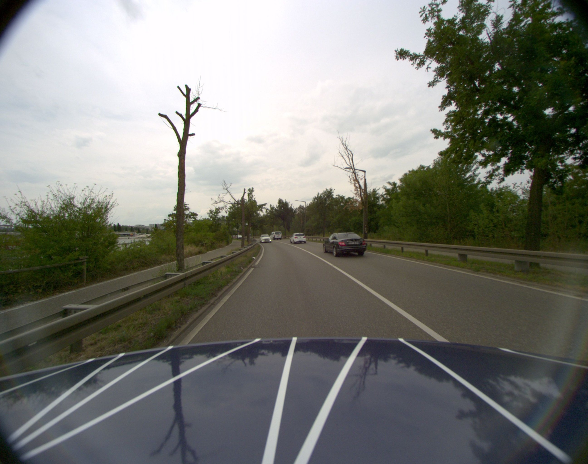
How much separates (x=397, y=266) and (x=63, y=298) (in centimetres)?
1182

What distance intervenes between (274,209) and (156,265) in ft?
182

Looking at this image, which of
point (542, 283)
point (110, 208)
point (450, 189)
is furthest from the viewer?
point (450, 189)

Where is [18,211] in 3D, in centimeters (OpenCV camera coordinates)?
(-695, -58, 520)

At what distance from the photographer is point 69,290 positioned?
5.53m

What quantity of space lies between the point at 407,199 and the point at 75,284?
21243 mm

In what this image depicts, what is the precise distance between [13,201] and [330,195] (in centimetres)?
2716

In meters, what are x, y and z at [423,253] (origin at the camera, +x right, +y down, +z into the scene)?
(6.05, 0.89, 9.72)

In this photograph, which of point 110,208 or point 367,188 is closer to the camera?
point 110,208

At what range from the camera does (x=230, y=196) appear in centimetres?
1770

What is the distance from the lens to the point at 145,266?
8900 millimetres

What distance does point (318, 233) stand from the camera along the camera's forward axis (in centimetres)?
5907

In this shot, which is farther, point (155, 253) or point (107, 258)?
point (155, 253)

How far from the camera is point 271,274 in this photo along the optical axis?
28.3 feet

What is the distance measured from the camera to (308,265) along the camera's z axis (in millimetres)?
12195

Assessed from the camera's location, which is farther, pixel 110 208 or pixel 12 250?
pixel 110 208

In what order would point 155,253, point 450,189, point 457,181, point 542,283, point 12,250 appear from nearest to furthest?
point 12,250
point 542,283
point 155,253
point 457,181
point 450,189

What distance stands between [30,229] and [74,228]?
32.5 inches

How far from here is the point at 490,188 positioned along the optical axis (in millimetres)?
7548

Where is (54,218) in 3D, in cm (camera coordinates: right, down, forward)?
(-654, -43, 560)

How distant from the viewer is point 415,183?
18.2 metres

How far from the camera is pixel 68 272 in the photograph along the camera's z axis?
18.1 ft

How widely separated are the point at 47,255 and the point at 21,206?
1369 mm
